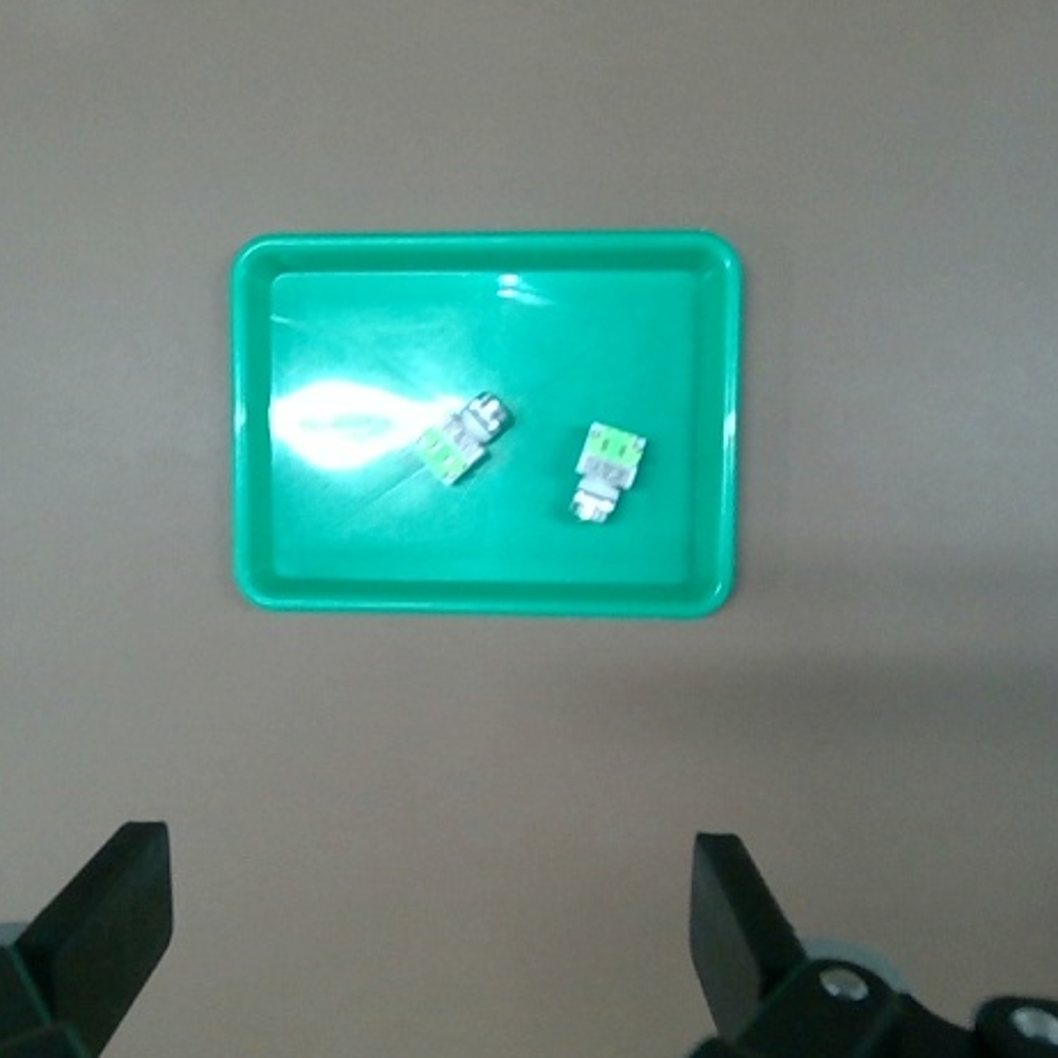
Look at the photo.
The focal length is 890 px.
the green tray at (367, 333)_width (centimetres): 33
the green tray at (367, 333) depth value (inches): 24
